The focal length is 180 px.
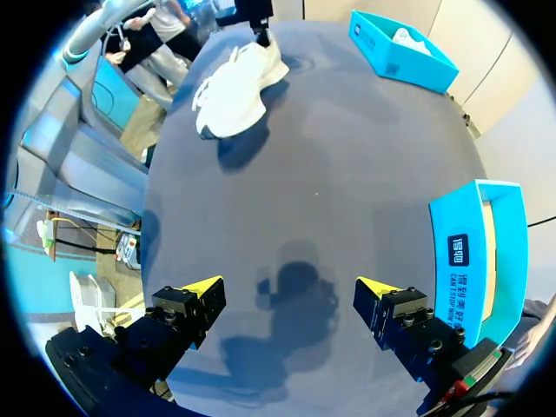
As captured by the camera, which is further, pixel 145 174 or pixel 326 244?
pixel 145 174

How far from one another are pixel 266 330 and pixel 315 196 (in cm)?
25.7

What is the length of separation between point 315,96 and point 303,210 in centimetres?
28.5

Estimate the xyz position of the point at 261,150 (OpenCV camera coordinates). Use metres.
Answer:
(-0.057, -0.126, 0.346)

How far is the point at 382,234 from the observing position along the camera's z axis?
300 mm

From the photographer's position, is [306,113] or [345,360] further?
[306,113]

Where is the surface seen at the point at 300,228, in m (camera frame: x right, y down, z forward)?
(0.017, 0.026, 0.310)

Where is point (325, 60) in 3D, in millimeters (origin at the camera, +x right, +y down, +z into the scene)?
(108, -476, 411)

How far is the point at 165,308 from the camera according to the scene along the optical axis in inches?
2.57

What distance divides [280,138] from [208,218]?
21.3cm

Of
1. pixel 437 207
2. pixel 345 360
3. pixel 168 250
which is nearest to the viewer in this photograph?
pixel 345 360

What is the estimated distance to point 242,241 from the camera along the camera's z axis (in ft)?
1.019

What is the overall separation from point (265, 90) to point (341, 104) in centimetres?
19.4

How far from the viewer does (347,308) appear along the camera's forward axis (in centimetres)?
27.6

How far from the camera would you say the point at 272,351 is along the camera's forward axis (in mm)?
265

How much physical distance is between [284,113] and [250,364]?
1.741ft

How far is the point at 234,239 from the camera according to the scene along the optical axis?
1.024 feet

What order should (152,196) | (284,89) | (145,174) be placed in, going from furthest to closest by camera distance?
(145,174)
(284,89)
(152,196)

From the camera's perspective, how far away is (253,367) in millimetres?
257

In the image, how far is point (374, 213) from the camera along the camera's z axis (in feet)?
1.013

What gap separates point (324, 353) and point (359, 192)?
30.7cm

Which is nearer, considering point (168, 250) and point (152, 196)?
point (168, 250)

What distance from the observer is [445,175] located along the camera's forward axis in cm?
31.6
